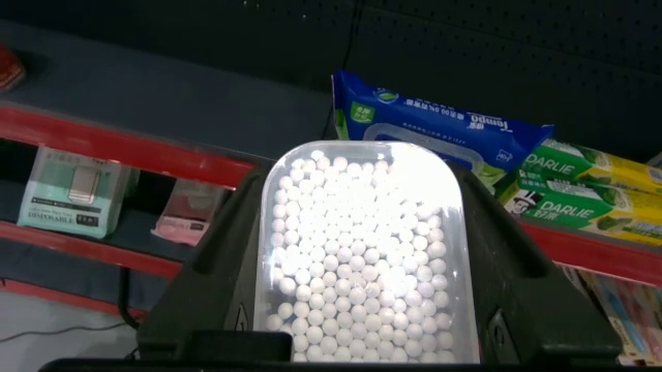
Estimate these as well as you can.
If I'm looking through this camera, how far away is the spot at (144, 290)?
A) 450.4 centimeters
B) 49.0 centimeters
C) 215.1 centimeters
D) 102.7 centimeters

D)

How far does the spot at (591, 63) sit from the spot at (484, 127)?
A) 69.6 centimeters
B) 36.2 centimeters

B)

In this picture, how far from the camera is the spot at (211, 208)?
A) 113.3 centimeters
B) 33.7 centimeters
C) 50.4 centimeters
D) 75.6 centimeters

D)

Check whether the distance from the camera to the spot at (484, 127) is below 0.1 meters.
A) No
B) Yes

A)

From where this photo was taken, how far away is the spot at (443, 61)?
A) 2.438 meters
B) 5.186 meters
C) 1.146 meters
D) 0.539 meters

D)

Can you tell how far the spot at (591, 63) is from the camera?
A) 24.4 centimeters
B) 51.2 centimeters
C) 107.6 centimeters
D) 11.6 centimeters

B)

